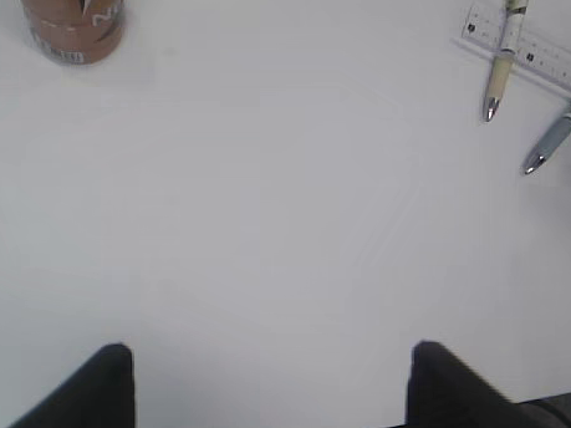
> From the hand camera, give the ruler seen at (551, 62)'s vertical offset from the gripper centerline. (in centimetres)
Up: 1.9 centimeters
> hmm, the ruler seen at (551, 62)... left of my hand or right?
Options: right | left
right
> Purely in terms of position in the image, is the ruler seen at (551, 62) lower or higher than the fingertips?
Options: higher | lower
higher
